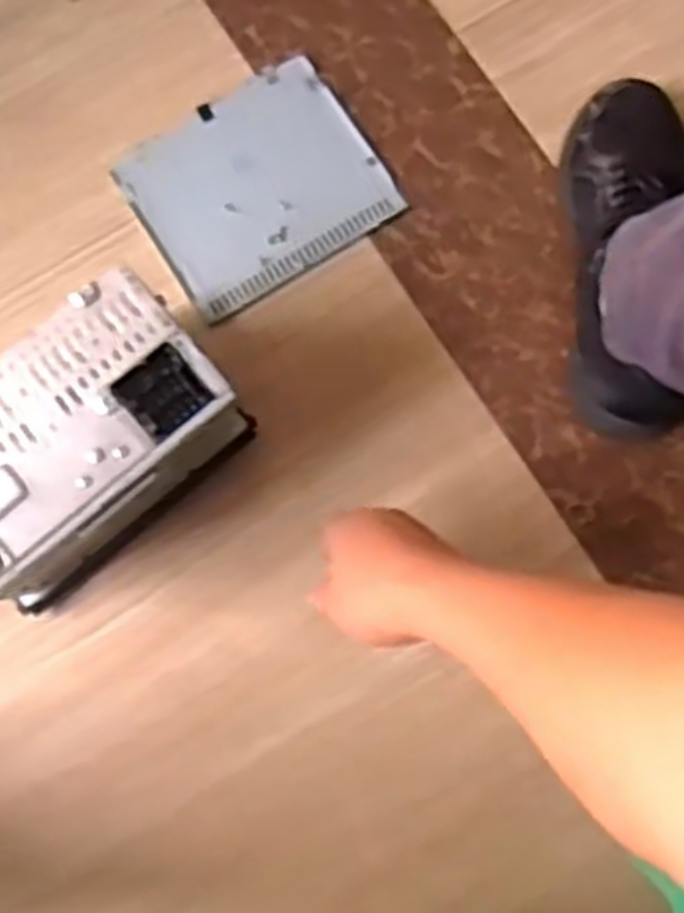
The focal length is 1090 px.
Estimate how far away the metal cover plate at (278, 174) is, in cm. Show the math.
Edge pixels: (157, 249), (357, 124)
Actual span ~ 17.8 cm
Span in the image = sqrt((357 - 157)**2 + (249 - 124)**2) = 236 px
Distance from the camera = focal length * actual span / span in the image = 1090 * 17.8 / 236 = 82.2 cm
